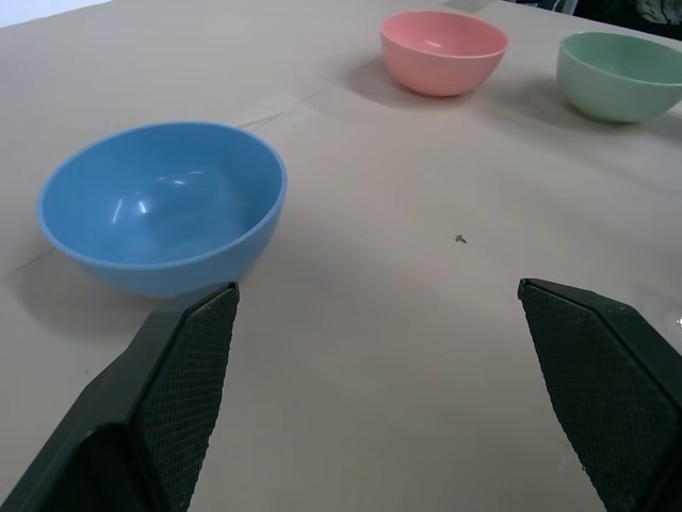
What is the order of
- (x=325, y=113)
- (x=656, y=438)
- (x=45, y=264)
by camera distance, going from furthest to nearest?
(x=325, y=113) > (x=45, y=264) > (x=656, y=438)

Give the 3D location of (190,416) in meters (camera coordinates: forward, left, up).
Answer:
(0.072, 0.026, -0.027)

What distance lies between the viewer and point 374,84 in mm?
459

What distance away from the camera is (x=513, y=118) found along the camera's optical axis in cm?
42.1

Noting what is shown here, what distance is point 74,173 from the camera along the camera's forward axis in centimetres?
25.4

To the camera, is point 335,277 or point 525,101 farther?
point 525,101

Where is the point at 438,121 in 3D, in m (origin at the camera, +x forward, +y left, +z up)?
(0.411, -0.096, 0.135)

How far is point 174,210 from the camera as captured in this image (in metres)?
0.29

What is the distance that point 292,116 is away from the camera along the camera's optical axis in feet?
1.33

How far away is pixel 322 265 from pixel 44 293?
0.17 meters

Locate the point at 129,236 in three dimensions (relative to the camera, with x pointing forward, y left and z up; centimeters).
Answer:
(27.1, 13.7, 1.4)

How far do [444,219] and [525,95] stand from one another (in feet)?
0.81

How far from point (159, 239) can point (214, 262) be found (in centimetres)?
9.0

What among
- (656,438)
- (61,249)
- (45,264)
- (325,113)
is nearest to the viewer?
(656,438)

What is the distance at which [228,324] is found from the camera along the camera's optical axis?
9.7cm

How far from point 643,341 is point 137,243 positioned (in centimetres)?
27.0

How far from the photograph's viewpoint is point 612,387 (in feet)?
0.23

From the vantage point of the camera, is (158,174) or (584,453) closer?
(584,453)

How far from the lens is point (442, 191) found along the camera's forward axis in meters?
0.33

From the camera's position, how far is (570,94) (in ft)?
1.37

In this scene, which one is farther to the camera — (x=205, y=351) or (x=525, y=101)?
(x=525, y=101)

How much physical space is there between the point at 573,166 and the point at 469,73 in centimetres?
13.3

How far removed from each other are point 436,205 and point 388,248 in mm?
63
